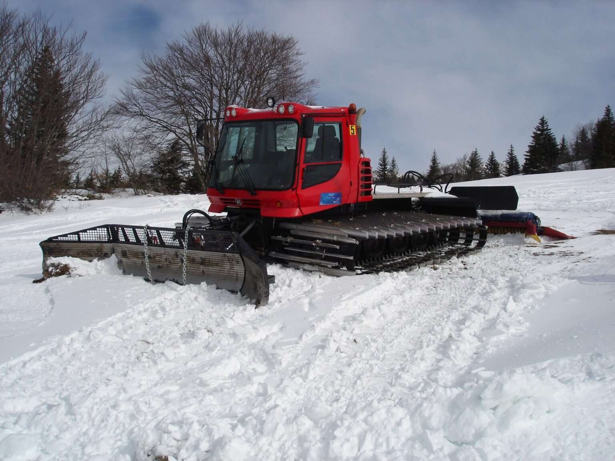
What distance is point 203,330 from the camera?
413 centimetres

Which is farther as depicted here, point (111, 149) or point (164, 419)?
point (111, 149)

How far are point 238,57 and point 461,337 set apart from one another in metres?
22.5

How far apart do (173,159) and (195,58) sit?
213 inches

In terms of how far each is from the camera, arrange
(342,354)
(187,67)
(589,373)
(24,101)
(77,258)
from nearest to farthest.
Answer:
(589,373), (342,354), (77,258), (24,101), (187,67)

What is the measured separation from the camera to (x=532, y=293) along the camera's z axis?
4.88m

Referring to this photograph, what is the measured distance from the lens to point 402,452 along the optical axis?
7.72ft

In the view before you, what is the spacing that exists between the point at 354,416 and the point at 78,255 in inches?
189

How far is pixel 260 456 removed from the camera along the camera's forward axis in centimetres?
243

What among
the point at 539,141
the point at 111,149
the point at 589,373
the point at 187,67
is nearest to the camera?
the point at 589,373

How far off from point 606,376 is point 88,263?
5682mm

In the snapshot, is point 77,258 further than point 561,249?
No

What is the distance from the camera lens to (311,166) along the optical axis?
6.57 m

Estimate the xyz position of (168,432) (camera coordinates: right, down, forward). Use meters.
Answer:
(-0.79, 1.15, 2.64)

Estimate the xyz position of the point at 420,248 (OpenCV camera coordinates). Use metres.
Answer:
(2.14, 0.34, 8.77)

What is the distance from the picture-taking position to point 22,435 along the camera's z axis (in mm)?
2588

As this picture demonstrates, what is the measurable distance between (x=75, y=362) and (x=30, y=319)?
1384 millimetres

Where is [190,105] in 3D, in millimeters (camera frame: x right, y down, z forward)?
(-5886, -6331, 23391)

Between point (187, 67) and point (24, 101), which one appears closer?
point (24, 101)

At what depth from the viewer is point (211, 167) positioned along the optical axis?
23.5 ft

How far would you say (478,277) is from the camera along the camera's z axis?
6.20 metres

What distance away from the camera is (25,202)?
48.0 feet

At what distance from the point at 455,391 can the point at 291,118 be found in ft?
15.4
